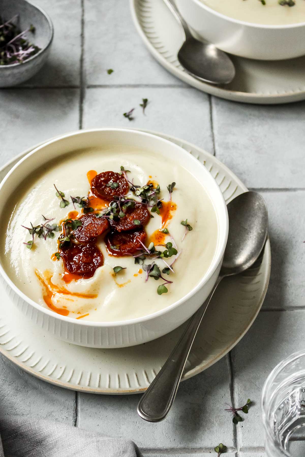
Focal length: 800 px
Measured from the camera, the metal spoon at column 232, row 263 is 574 mm away.
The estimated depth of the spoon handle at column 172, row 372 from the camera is 525 mm.
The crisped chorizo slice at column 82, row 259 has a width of 28 mm.
